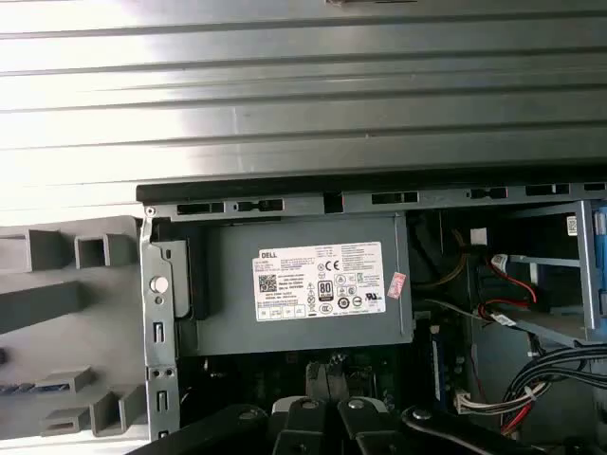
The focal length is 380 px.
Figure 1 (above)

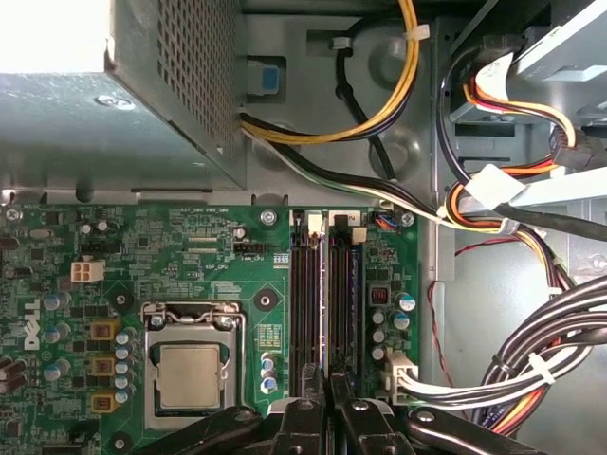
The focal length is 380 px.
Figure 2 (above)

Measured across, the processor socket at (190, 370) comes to 3cm.
